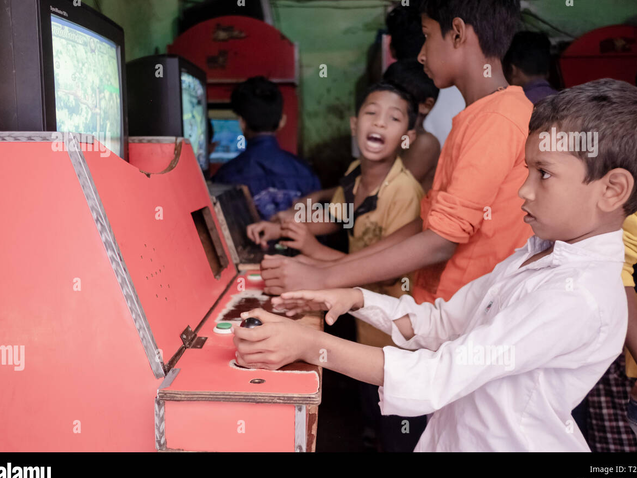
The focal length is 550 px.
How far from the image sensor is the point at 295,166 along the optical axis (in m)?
2.93

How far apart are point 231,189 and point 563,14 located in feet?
11.9

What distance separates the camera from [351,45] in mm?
4467

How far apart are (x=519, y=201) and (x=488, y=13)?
1.64 feet

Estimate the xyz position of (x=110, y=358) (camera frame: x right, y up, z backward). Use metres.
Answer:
(-0.33, -0.19, -0.89)

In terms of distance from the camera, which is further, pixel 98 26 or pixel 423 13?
pixel 423 13

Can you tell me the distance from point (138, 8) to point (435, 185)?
2704mm

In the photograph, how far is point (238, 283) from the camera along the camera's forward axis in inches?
61.1

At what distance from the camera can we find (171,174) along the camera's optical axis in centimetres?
139

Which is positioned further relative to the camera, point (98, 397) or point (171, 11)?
point (171, 11)

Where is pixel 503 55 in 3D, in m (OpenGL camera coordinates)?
(0.51, 0.50, -1.51)

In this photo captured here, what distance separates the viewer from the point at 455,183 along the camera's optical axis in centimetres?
132

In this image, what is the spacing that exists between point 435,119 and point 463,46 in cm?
191

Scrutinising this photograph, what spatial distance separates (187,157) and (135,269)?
27.5 inches

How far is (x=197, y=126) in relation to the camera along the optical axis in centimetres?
226

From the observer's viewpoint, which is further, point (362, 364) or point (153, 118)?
point (153, 118)

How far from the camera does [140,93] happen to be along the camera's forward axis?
6.23 ft

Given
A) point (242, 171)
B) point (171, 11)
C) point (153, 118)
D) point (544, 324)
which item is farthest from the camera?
point (171, 11)

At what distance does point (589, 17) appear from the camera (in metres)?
4.41

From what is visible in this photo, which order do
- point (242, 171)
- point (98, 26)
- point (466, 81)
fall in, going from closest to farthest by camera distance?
point (98, 26) < point (466, 81) < point (242, 171)

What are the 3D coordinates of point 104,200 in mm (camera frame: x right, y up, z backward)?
(-364, 65, -943)

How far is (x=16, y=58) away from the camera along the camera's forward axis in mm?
963
